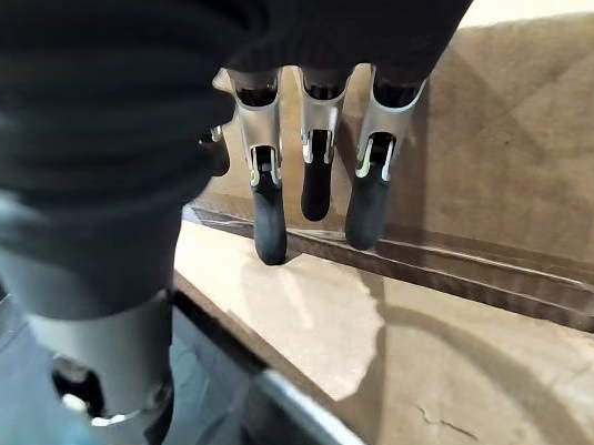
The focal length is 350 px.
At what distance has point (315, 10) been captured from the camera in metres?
0.07

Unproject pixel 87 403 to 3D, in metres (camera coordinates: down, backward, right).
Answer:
(0.044, -0.086, -0.051)

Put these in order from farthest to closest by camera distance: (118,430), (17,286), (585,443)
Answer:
(585,443) > (118,430) > (17,286)

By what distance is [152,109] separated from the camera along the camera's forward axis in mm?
53

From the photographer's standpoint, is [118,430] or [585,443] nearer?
[118,430]

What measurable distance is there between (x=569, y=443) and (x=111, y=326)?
18.3cm

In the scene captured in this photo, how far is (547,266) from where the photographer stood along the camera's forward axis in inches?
8.44

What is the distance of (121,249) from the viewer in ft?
0.21

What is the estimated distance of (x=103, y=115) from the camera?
48mm

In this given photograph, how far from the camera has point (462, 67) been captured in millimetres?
168

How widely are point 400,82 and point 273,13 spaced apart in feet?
0.18

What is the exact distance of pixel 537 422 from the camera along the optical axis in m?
0.15

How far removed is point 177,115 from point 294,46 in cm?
3.8

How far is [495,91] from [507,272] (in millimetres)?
124

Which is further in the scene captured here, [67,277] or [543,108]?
[543,108]

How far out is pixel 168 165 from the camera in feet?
0.21

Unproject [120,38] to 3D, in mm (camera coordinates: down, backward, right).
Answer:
(-22, -43, -21)
